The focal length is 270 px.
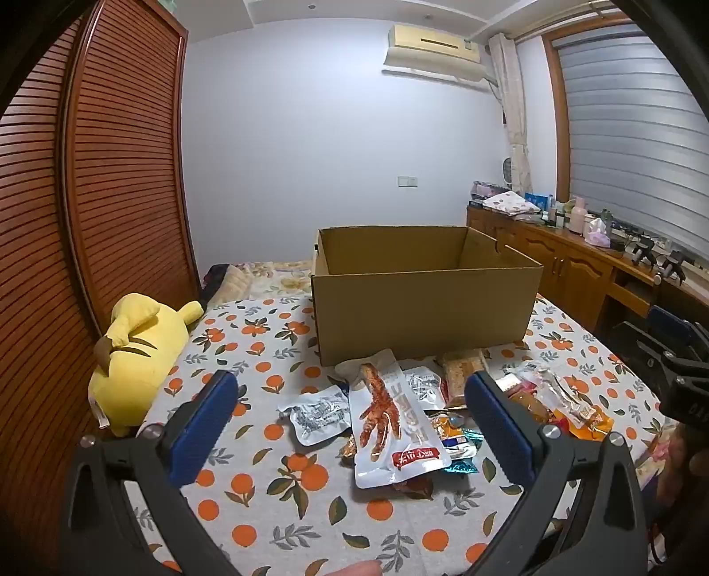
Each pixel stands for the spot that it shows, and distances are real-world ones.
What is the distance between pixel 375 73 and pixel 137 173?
191.7 centimetres

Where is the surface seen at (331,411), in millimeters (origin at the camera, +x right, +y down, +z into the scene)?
(-21, 112, 244)

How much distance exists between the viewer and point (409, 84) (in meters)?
1.720

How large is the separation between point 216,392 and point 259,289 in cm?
115.2

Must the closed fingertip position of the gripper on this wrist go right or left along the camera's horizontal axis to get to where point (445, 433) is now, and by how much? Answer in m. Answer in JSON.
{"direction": "right", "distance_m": 0.083}

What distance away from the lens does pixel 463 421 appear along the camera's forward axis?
23.6 centimetres

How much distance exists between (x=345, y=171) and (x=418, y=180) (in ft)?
2.017

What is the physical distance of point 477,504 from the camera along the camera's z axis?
0.508 ft

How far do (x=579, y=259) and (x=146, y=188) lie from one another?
203.0 cm

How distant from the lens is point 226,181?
1866mm

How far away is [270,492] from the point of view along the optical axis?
0.174 metres

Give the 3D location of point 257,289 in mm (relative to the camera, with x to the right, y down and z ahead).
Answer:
(-426, -20, 1172)

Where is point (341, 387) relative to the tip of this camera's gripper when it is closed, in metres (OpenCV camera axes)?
(-0.012, 0.070, 0.167)

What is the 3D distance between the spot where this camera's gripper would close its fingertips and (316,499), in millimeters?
140

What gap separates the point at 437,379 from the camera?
28.6cm

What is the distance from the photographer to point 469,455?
0.606 ft

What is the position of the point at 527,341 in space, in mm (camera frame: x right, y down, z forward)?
(267, 72, 352)

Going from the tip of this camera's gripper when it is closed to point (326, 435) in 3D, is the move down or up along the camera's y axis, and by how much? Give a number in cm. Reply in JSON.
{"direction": "down", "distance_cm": 9.3}

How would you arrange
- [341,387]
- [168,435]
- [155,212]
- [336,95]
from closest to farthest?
[168,435]
[341,387]
[155,212]
[336,95]

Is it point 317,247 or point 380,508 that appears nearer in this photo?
point 380,508

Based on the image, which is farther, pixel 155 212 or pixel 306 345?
pixel 155 212

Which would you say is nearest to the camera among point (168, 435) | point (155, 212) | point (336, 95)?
point (168, 435)

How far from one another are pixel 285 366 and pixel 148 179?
96.1 centimetres

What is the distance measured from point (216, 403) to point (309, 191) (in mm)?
2127

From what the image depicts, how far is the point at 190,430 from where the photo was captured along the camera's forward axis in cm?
6.5

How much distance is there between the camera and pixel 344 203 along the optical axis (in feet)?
6.880

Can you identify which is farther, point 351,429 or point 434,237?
point 434,237
